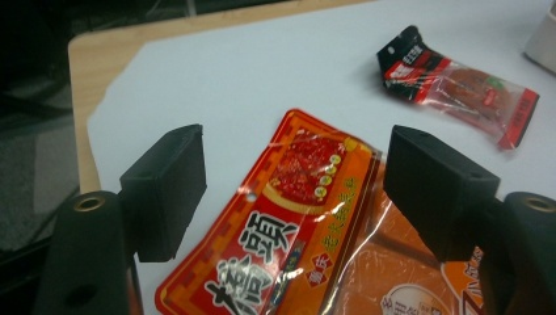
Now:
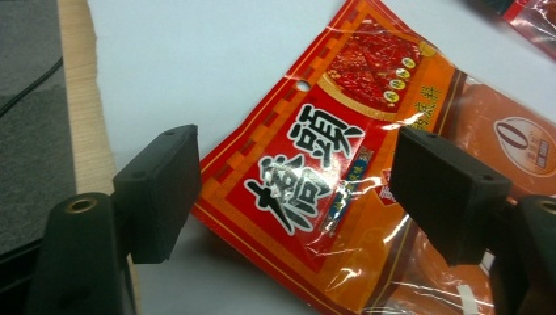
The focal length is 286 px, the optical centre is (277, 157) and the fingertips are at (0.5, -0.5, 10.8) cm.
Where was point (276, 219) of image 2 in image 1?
[228, 312]
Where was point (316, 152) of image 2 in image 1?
[260, 251]
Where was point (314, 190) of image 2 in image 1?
[258, 283]
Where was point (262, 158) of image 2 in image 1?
[219, 262]
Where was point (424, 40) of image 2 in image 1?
[348, 136]
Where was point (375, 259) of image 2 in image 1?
out of view
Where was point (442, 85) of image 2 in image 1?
[360, 175]
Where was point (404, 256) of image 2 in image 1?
out of view
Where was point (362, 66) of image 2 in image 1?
[297, 170]
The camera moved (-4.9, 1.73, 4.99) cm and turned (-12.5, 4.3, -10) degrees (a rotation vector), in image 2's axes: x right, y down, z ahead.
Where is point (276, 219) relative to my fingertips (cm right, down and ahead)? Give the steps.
In image 1: (228, 312)
Lens distortion: small
Without the rotation = (228, 312) rotated by (12.5, -4.3, 10) degrees = (191, 229)
Parallax in x = 191 - 276 = -85 px
Pixels from centre = 191 - 277 = -86 px
Depth = (focal length * move right - pixels from centre * move ahead) / parallax = (286 * (-4.9) - (-86) * 4.99) / (-85) = (-1401.4 - (-429.14)) / (-85) = -972.26 / (-85) = 11.4 cm
Right of the camera = (x - centre x) * depth / focal length = (276 - 277) * 11.4 / 286 = 0.0 cm
Down from the camera = (y - centre y) * depth / focal length = (219 - 157) * 11.4 / 286 = 2.5 cm
From the fingertips = (right, down, depth) - fingertips = (0.0, 2.5, 11.4) - (0.5, -0.5, 10.8) = (-0.5, 3.0, 0.6) cm
Is that point where the fingertips would close? no
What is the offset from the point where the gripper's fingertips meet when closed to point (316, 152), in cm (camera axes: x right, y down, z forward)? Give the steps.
In image 1: (260, 251)
Lens distortion: small
Without the rotation = (260, 251) rotated by (12.5, -4.3, 10) degrees = (229, 180)
Parallax in x = 229 - 316 = -87 px
Pixels from centre = 229 - 277 = -48 px
Depth = (focal length * move right - pixels from centre * move ahead) / parallax = (286 * (-4.9) - (-48) * 4.99) / (-87) = (-1401.4 - (-239.52)) / (-87) = -1161.88 / (-87) = 13.4 cm
Right of the camera = (x - centre x) * depth / focal length = (316 - 277) * 13.4 / 286 = 1.8 cm
Down from the camera = (y - centre y) * depth / focal length = (152 - 157) * 13.4 / 286 = -0.2 cm
From the fingertips = (right, down, depth) - fingertips = (1.8, -0.2, 13.4) - (0.5, -0.5, 10.8) = (1.3, 0.3, 2.6) cm
Is that point where the fingertips would close? no
